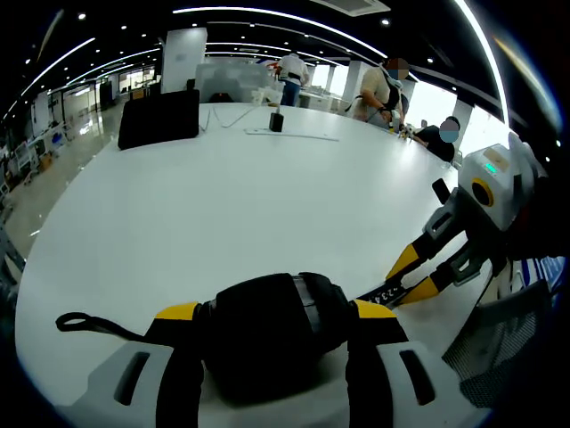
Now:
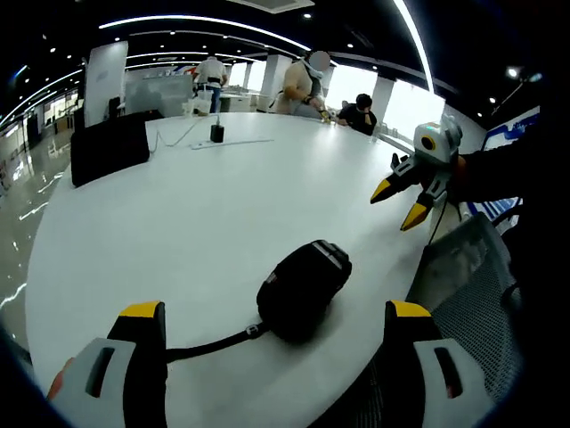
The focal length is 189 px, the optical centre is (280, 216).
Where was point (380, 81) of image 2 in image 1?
[459, 105]
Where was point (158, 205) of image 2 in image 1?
[185, 180]
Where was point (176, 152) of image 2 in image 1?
[230, 133]
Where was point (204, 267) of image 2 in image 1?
[195, 255]
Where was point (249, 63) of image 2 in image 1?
[332, 66]
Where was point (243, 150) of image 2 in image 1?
[302, 144]
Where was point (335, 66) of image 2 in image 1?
[416, 81]
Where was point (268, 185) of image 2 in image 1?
[314, 183]
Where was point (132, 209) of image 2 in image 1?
[159, 178]
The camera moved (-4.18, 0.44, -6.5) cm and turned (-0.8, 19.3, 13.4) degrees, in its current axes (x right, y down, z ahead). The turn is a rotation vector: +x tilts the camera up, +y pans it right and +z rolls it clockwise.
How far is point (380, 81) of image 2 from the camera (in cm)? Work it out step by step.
In image 1: (459, 105)
Lens distortion: too large to triangulate
Depth ≈ 368.3 cm
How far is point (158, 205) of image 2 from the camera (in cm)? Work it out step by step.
In image 1: (185, 180)
Lens distortion: too large to triangulate
Depth ≈ 27.8 cm
